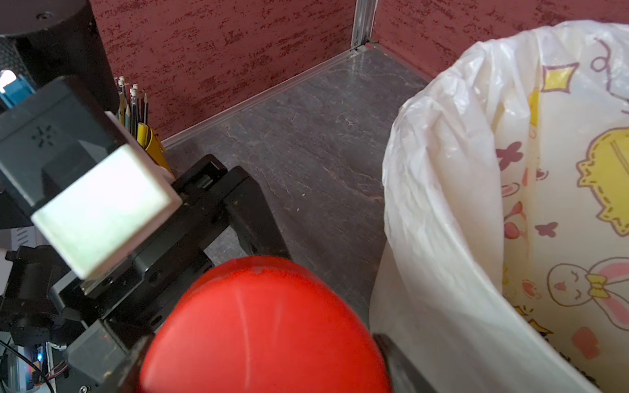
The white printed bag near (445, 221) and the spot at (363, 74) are 60.3cm apart.
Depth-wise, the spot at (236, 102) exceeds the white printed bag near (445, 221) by 53.7cm.
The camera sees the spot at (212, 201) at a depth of 15.7cm.
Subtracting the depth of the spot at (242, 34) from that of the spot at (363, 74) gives 10.3cm.
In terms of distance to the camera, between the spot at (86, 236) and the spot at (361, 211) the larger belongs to the spot at (361, 211).
